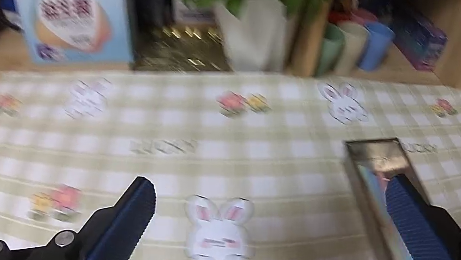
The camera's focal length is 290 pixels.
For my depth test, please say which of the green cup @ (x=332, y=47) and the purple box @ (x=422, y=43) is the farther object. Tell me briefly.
The farther one is the purple box.
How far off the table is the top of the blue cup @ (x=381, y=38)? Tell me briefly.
It reaches 7.9 centimeters.
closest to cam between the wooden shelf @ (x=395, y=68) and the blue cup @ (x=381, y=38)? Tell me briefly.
That would be the blue cup.
